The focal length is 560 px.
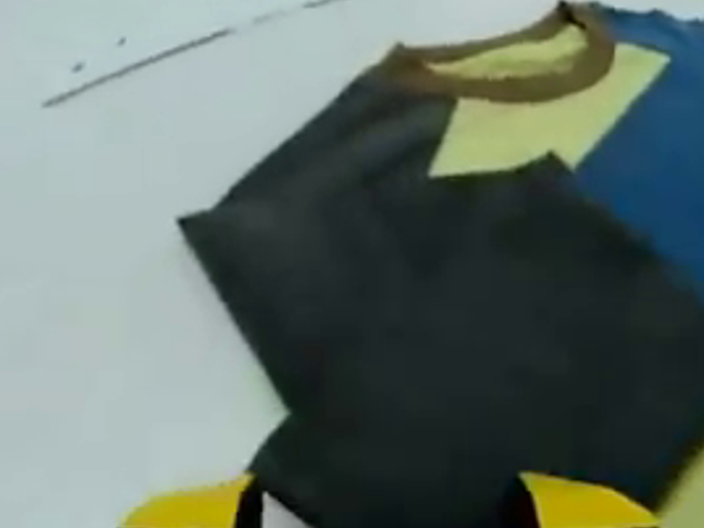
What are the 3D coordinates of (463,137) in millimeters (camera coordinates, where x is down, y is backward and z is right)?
(-53, -229, 47)

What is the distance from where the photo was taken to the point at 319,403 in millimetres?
158

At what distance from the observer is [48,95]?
0.303m

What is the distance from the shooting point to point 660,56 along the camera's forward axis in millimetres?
264

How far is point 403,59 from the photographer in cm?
26.9

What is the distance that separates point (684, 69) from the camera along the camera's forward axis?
25.5 cm

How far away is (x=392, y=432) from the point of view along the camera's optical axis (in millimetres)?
148

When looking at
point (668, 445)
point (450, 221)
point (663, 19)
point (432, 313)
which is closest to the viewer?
point (668, 445)

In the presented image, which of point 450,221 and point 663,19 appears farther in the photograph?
point 663,19

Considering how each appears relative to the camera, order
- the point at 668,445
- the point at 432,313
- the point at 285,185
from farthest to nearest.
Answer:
the point at 285,185 → the point at 432,313 → the point at 668,445

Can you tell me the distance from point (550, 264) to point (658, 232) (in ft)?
0.160

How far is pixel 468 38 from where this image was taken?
29.3cm

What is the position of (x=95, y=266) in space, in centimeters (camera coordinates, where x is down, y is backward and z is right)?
(0.1, -21.0, -10.4)

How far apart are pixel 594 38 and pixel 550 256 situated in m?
0.171

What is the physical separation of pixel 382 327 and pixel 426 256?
0.105 feet

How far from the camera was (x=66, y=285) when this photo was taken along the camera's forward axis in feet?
0.673

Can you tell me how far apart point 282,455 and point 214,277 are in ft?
0.238

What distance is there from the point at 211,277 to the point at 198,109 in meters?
0.117

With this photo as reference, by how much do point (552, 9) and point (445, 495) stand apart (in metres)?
0.304

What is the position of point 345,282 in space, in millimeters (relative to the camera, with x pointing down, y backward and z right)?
(6, -184, -2)

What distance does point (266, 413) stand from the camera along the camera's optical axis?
16.5 centimetres

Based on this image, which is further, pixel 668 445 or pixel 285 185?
pixel 285 185

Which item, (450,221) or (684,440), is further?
(450,221)
